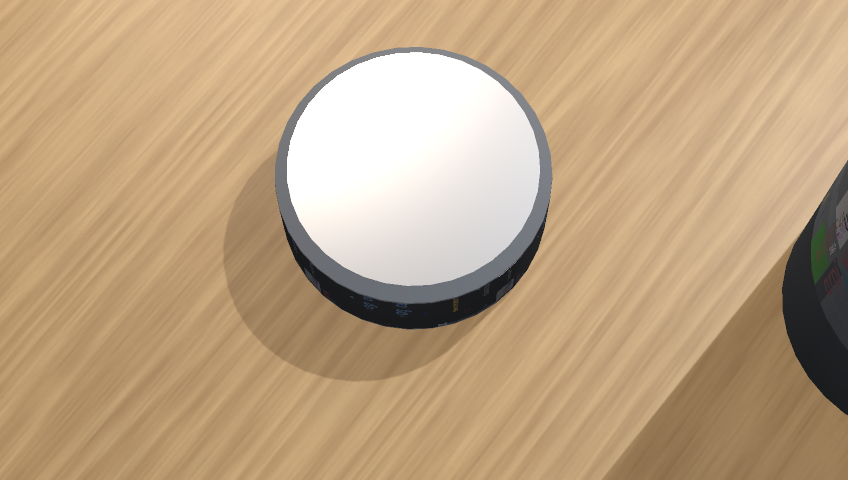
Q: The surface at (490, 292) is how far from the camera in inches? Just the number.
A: 18.4
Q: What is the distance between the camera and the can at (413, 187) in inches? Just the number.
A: 18.2
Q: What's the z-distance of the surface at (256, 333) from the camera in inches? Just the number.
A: 19.0
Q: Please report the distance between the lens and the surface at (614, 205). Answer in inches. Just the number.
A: 19.6
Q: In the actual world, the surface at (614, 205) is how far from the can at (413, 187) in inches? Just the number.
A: 2.9
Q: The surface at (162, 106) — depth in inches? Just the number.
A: 20.1
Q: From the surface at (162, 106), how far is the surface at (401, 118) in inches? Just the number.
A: 3.6
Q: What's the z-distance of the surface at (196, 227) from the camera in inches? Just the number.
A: 19.5
